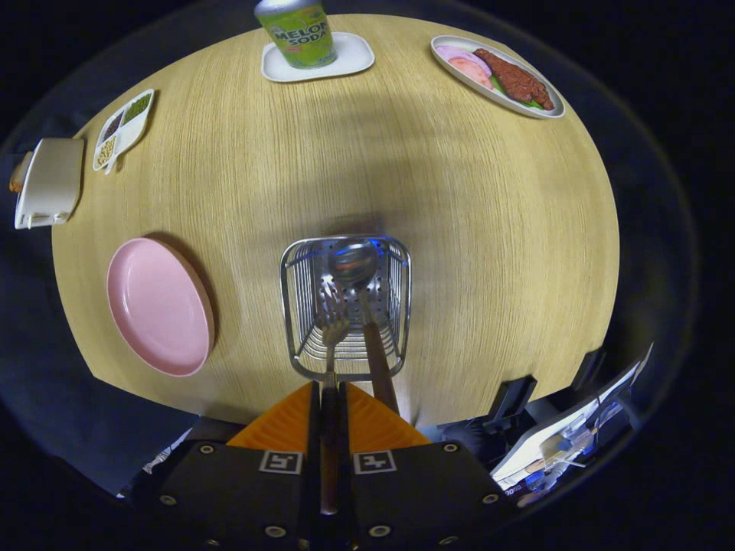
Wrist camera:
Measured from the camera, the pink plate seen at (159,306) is 0.247 meters away.
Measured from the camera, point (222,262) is 0.244 meters away.
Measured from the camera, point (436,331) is 0.262 meters away.
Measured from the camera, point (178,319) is 0.252 meters away.
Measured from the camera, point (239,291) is 0.251 meters away.
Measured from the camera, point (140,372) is 0.280 meters away.
